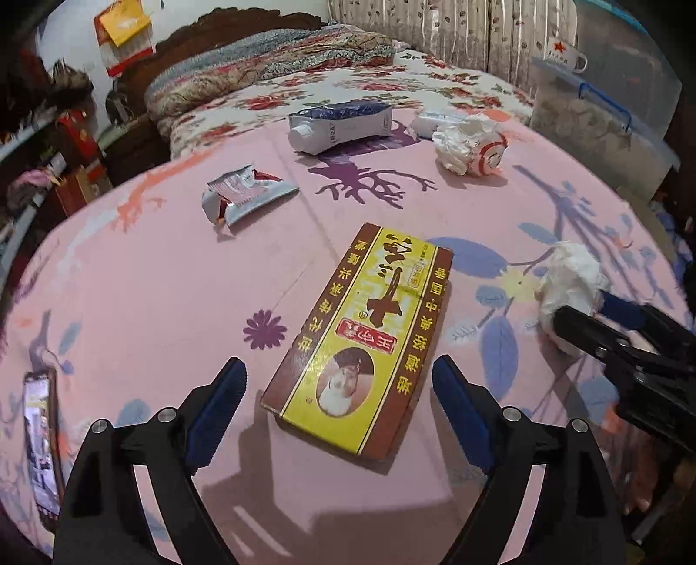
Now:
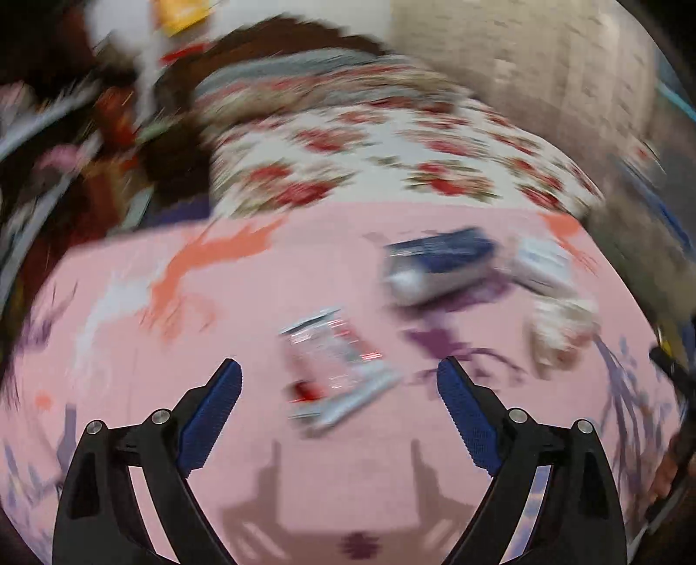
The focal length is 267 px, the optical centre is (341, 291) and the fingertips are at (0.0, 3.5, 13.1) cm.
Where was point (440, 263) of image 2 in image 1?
[334, 113]
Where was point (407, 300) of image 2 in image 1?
[305, 142]
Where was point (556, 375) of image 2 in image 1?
[475, 187]
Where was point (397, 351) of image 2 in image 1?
[302, 179]
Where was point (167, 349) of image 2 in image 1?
[126, 231]
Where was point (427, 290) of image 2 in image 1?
[323, 134]
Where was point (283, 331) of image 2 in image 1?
[206, 186]
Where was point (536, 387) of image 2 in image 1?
[450, 193]
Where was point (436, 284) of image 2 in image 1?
[332, 130]
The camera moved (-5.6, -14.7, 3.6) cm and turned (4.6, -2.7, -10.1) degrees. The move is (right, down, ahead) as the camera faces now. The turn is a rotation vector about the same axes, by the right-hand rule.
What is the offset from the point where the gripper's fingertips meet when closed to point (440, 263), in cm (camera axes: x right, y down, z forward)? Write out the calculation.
Same point in image 1: (334, 113)
Lens distortion: too large to triangulate
Depth ≈ 22.2 cm
Right of the camera ≈ 8.7 cm
Down from the camera ≈ -2.5 cm
Offset = (right, down, depth) - fingertips = (8.7, -2.5, 22.2) - (0.0, 3.5, 13.1) = (8.7, -6.0, 9.1) cm
If I closed now, would that point be between the fingertips? no
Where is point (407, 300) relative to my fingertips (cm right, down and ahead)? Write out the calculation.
Same point in image 1: (305, 142)
Lens distortion: too large to triangulate
Depth ≈ 22.7 cm
Right of the camera ≈ 5.8 cm
Down from the camera ≈ 0.7 cm
Offset = (right, down, depth) - fingertips = (5.8, 0.7, 22.7) - (0.0, 3.5, 13.1) = (5.8, -2.8, 9.6) cm
If I closed now, would that point be between the fingertips? no
